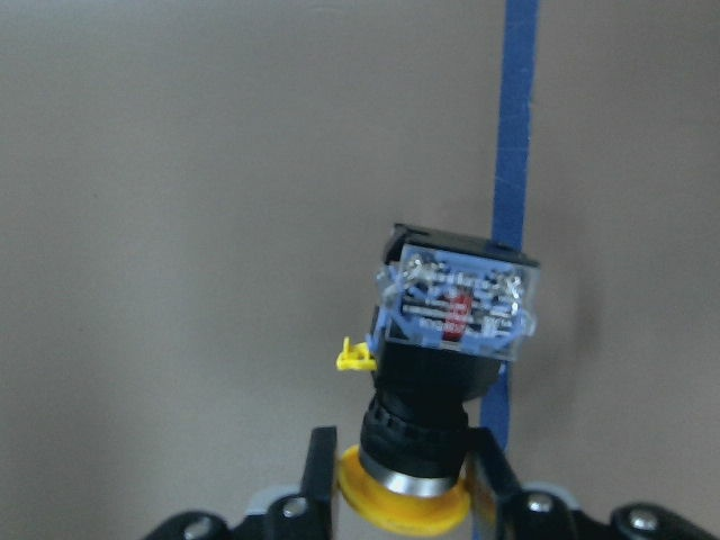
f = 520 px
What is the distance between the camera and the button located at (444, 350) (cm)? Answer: 12.4 centimeters
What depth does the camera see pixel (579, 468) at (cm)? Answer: 17.4 centimeters
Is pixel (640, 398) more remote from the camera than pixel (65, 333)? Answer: Nope
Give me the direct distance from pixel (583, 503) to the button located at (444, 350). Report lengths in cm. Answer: 9.5 centimeters
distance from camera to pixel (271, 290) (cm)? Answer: 18.3 centimeters
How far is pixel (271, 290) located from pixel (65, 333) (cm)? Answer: 8.4 centimeters
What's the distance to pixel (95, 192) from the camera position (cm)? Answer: 18.9 centimeters
